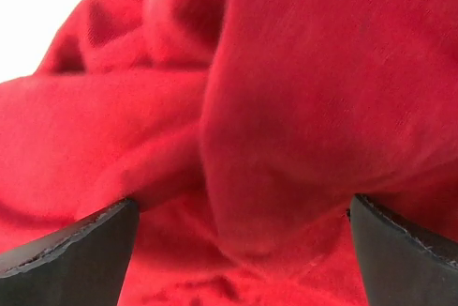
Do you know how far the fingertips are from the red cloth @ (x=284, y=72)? 6.6 centimeters
